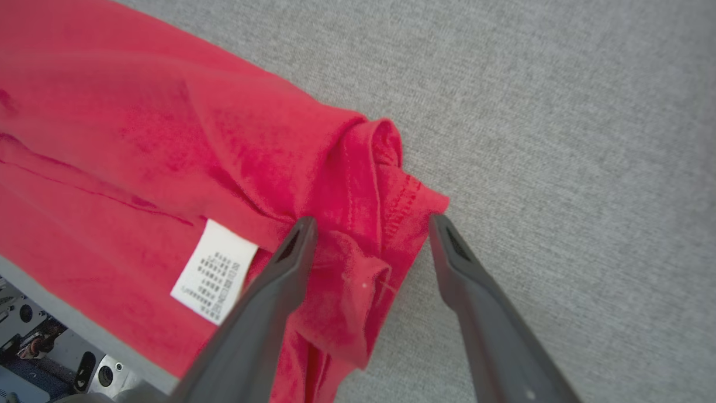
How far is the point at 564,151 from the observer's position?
11.2cm

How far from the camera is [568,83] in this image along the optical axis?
0.112 m

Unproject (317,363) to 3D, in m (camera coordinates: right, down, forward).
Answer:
(-0.016, 0.066, 0.117)

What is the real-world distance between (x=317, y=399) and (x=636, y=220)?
0.147 metres

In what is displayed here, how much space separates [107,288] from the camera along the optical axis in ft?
0.435

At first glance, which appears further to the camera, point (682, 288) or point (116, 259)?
point (116, 259)

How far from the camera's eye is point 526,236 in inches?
4.43

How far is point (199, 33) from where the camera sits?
0.130 metres

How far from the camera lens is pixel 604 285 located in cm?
10.9

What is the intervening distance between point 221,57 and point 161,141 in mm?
43

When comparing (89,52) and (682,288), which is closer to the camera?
(682,288)

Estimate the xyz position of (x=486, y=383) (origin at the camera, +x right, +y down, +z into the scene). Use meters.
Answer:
(0.028, 0.041, 0.063)

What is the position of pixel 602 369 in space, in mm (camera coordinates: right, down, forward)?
(96, 66, 108)

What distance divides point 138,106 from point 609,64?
19.2 cm

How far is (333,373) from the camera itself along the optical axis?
11.7cm

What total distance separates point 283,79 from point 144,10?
8.3 centimetres

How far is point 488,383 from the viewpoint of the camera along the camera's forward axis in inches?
2.43

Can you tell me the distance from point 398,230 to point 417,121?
46 mm

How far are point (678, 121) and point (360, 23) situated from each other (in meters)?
0.135

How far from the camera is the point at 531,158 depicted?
0.370ft

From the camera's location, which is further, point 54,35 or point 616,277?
point 54,35
